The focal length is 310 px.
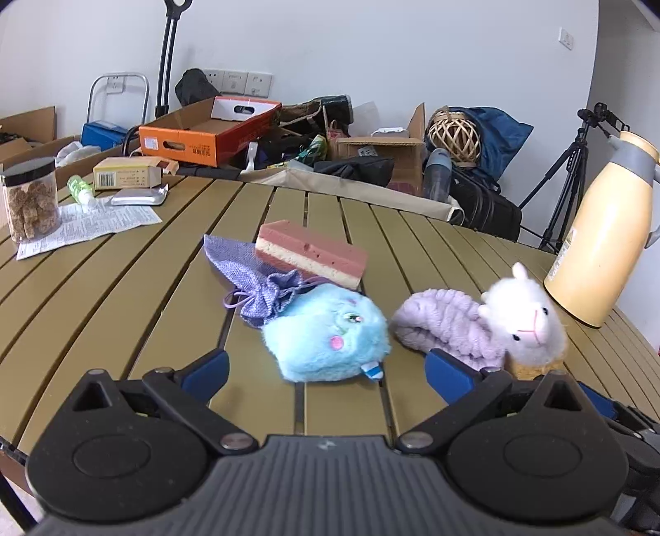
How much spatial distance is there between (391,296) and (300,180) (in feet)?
1.18

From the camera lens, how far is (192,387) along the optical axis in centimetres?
10.0

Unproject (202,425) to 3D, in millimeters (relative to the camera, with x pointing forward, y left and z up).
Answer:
(64, 31, -37)

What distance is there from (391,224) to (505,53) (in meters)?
1.05

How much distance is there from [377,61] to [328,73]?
0.594ft

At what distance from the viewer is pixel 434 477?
0.154 ft

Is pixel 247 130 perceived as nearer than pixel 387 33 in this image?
Yes

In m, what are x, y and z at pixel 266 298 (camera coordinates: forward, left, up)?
(0.223, 0.046, -0.017)

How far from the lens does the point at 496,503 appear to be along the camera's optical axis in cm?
3.7

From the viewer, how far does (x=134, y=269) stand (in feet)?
0.86

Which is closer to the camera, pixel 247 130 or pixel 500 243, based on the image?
pixel 500 243

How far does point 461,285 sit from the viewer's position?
1.233ft

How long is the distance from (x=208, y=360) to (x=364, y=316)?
12.1 cm

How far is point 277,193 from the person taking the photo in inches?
20.48

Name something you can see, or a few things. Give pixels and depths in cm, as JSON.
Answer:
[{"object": "blue plush toy", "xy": [327, 334], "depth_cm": 19.6}, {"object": "small box", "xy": [126, 177], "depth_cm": 41.3}, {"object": "slatted table", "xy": [123, 288], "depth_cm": 23.7}, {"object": "purple drawstring pouch", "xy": [252, 276], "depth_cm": 24.0}, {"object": "paper sheet", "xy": [90, 221], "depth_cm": 31.6}, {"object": "rolled purple cloth", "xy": [444, 325], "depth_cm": 22.3}]

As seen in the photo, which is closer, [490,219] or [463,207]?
[490,219]

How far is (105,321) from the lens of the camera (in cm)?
19.9

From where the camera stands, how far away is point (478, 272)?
424 mm
